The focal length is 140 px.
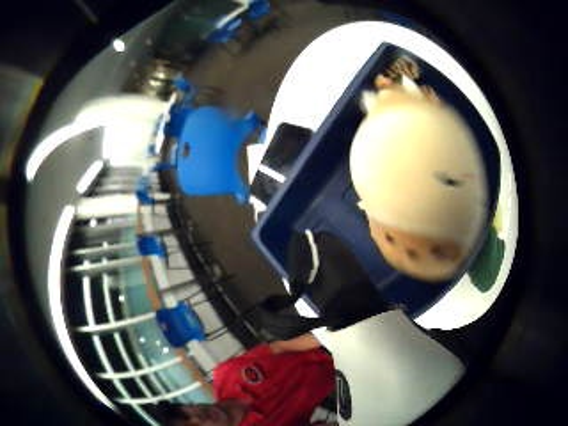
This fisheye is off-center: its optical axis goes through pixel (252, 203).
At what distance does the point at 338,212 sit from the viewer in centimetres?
21.4

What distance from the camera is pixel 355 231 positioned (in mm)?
194

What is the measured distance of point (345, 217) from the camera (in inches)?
8.13
